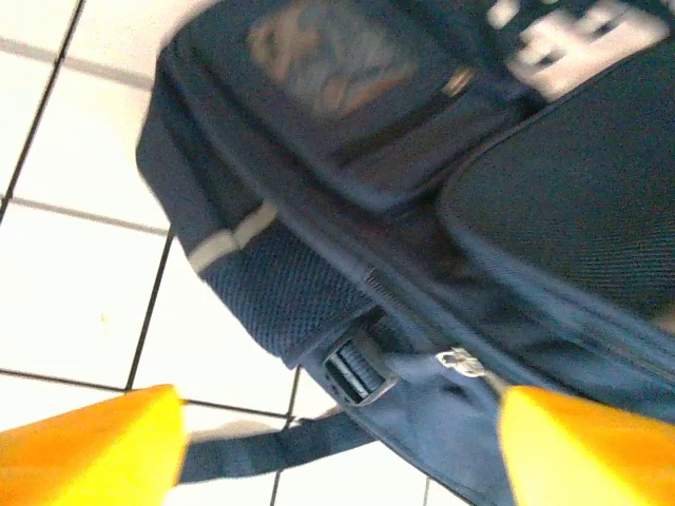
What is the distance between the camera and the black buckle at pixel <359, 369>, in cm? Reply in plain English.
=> The z-distance from the camera to the black buckle at pixel <359, 369> is 20.4 cm.
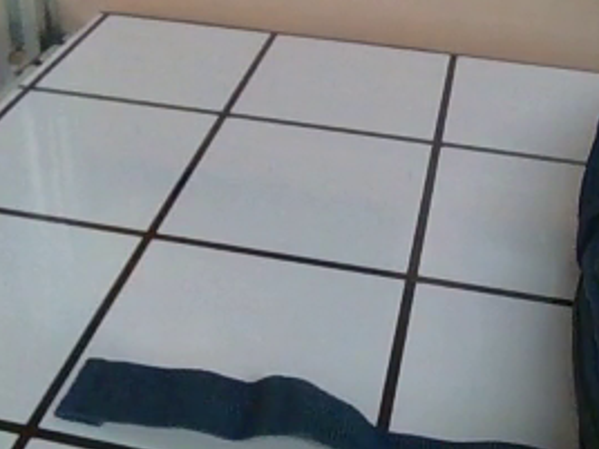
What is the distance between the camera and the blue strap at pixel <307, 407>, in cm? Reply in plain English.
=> The z-distance from the camera to the blue strap at pixel <307, 407> is 26.0 cm.
